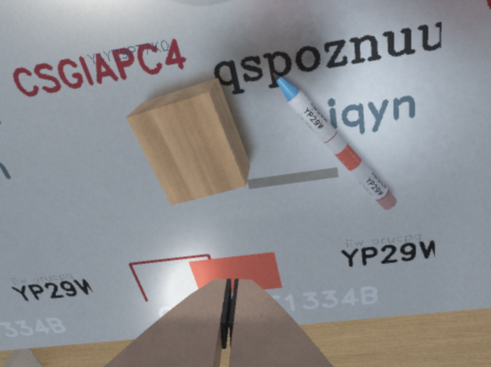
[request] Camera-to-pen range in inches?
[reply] 8.9 in
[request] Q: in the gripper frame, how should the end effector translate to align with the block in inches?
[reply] 1.3 in to the left, 0.0 in up
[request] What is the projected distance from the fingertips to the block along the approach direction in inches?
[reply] 4.3 in
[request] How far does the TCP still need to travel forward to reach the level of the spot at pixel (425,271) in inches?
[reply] 5.2 in
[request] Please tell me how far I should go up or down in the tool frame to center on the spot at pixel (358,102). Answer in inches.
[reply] 0.6 in up
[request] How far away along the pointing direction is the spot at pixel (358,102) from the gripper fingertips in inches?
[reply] 5.3 in
